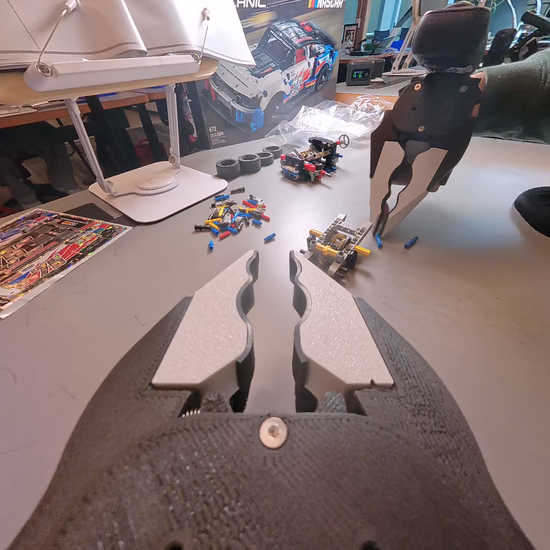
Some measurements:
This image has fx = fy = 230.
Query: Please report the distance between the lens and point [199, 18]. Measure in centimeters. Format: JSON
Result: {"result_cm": 34.1}
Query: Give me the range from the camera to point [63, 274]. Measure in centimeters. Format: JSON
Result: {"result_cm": 25.8}
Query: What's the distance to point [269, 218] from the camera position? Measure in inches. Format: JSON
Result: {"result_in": 12.6}
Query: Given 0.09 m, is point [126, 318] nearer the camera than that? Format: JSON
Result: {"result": false}
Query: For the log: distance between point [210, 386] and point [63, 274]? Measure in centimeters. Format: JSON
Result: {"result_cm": 29.4}
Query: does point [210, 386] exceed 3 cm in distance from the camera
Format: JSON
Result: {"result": true}
